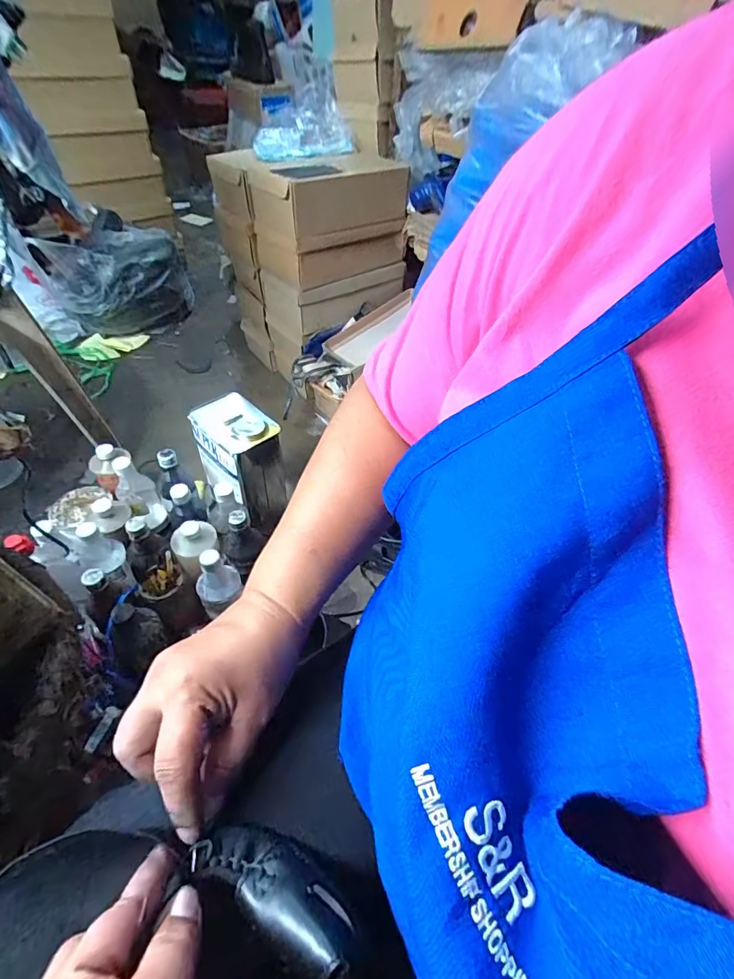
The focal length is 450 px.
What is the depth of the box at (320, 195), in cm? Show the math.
Opposite edges: (214, 195), (407, 202)
Physical span ≈ 44.6 cm
Apparent span = √((407 − 214)² + (202 − 195)²) = 193 px
Distance from the camera = focal length × physical span ÷ apparent span = 450 × 44.6 ÷ 193 = 104.0 cm
